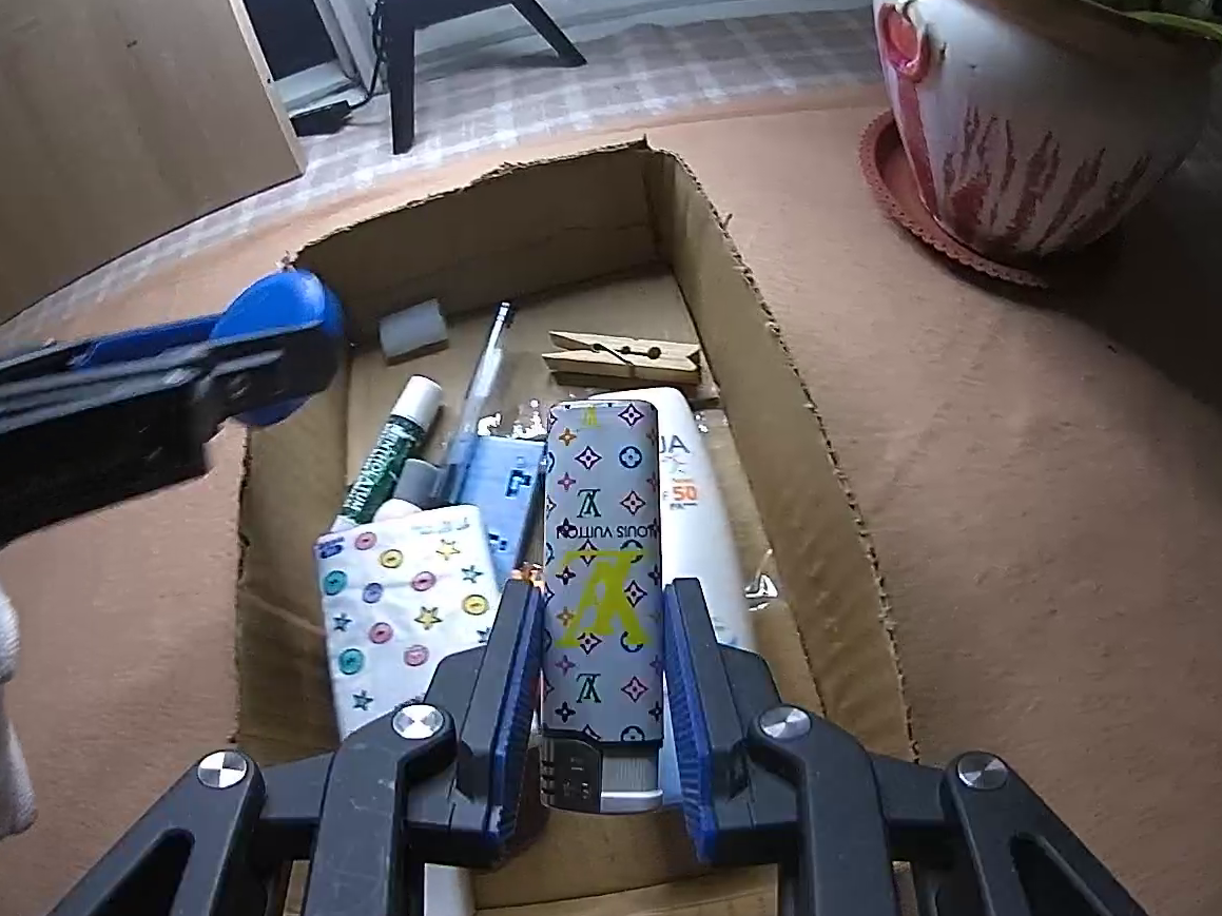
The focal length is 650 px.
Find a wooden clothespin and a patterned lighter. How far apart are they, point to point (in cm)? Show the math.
Wooden clothespin: at (635, 358), depth ≈ 24.6 cm
Patterned lighter: at (599, 715), depth ≈ 11.0 cm
Offset in the image plane ≈ 8.0 cm
Depth offset = 24.6 - 11.0 = 13.6 cm
Total distance = √(offset in the image plane² + depth offset²) = √(8.0² + 13.6²) = 15.8 cm
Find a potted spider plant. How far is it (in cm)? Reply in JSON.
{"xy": [1050, 49], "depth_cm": 15.3}
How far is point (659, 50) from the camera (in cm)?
42.4
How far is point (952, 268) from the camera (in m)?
0.271
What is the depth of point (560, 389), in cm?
26.2
